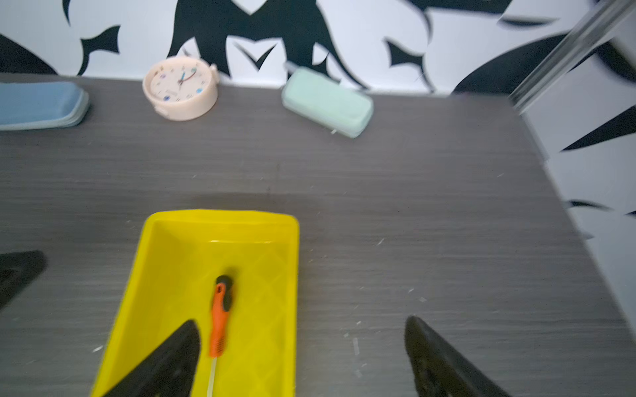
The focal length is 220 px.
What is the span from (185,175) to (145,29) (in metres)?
0.287

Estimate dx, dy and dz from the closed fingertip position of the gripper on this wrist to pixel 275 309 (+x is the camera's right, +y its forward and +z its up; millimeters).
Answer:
(-42, 191, -84)

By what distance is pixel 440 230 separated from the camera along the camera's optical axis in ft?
1.113

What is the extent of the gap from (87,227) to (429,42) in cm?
66.1

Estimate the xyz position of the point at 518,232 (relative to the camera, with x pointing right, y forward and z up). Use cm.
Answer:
(32.4, 34.2, -5.0)

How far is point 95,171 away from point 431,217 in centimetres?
55.2

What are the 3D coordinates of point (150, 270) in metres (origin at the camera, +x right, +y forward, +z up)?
(-0.180, 0.254, -0.078)

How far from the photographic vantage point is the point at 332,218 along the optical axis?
1.122ft

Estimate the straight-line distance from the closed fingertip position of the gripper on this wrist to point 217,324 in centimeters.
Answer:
21.8

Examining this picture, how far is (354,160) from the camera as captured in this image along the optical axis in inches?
15.36

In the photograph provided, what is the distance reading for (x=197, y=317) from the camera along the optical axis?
0.281 m

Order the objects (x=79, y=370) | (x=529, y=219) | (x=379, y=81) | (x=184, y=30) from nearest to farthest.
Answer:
1. (x=79, y=370)
2. (x=529, y=219)
3. (x=184, y=30)
4. (x=379, y=81)

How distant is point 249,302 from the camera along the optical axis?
0.949 feet

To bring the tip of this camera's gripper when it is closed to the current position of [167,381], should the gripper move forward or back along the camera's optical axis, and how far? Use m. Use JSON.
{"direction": "back", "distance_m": 0.023}

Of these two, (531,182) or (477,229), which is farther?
(531,182)

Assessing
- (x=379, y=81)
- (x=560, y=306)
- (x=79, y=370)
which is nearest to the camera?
(x=79, y=370)

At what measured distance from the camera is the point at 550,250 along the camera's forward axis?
331 millimetres

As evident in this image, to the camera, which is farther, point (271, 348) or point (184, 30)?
point (184, 30)

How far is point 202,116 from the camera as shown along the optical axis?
1.413 feet

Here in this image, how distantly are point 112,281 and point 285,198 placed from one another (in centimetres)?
25.8

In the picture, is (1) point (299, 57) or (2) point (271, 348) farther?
(1) point (299, 57)

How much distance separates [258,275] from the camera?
0.992 ft

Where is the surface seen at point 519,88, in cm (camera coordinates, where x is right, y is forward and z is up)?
(46.8, 49.1, 22.6)

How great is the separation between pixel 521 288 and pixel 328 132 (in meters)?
0.364

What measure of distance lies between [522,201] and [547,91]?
0.896 ft

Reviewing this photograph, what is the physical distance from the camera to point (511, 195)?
370mm

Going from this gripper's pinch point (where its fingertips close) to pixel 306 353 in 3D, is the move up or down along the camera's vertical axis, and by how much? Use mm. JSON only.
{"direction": "down", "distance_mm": 127}
